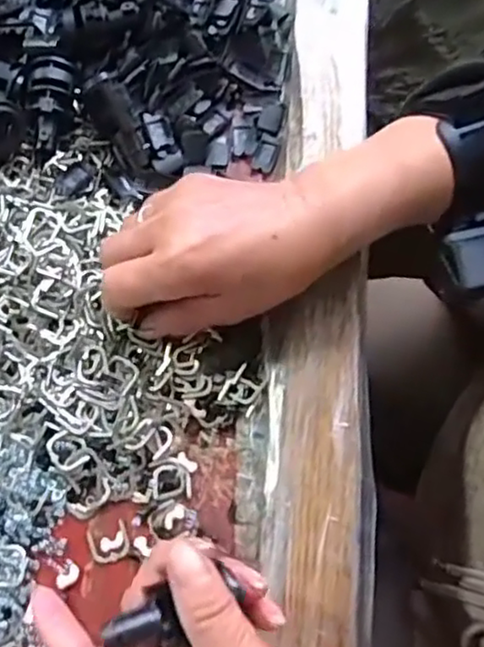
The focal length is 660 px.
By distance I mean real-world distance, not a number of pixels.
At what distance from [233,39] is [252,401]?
8.29 inches

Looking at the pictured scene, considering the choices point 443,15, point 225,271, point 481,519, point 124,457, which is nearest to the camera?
point 225,271

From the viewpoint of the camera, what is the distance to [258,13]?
40.1 cm

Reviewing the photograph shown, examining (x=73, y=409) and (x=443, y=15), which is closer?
(x=73, y=409)

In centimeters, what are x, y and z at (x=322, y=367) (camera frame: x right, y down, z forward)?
(3.7, 2.1, 32.9)

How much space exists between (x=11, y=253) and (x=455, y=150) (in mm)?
219

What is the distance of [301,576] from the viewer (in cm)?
30.3

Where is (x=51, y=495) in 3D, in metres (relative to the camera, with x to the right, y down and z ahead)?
(-0.093, 0.083, 0.310)

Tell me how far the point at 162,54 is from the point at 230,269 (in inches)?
6.62

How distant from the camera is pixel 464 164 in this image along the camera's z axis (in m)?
0.304

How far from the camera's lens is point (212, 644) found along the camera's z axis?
0.229 m

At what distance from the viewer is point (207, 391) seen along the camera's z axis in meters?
0.333

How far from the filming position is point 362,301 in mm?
344

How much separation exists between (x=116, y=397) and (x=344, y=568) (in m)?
0.130

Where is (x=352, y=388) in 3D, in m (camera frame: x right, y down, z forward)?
(0.051, 0.031, 0.327)

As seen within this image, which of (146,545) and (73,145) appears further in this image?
(73,145)

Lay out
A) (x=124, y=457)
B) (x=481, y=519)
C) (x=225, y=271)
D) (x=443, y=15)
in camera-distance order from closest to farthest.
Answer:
1. (x=225, y=271)
2. (x=124, y=457)
3. (x=481, y=519)
4. (x=443, y=15)

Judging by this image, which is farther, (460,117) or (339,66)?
(339,66)

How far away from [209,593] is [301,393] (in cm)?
11.6

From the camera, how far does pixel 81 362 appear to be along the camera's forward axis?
1.069 ft

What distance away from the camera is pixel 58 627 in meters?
0.254

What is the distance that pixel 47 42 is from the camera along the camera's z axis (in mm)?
350

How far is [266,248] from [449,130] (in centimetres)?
9.7
